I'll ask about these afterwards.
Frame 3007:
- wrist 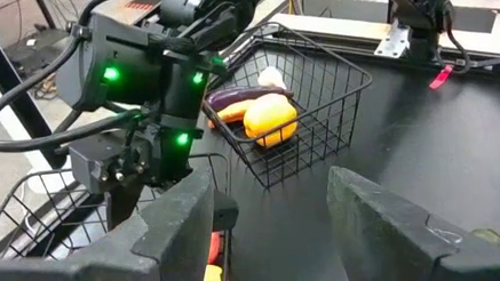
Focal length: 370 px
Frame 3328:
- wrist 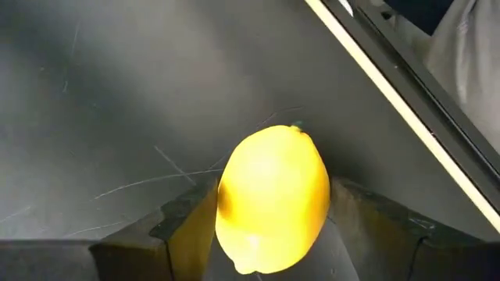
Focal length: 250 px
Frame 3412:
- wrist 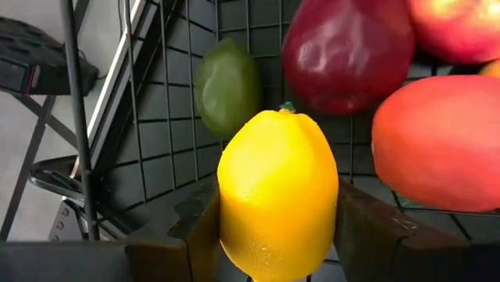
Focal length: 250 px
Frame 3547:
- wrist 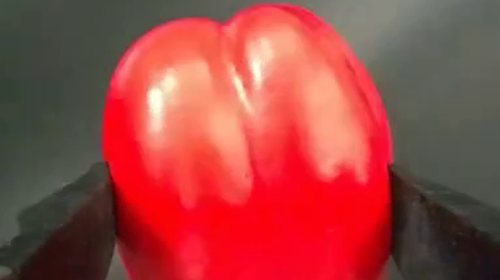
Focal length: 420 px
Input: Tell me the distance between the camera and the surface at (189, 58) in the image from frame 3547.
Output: 92 millimetres
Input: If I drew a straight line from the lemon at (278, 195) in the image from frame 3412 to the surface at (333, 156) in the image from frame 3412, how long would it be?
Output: 148 millimetres
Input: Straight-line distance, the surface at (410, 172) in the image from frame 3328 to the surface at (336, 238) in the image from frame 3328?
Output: 56 millimetres
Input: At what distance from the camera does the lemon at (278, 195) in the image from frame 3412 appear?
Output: 79 millimetres
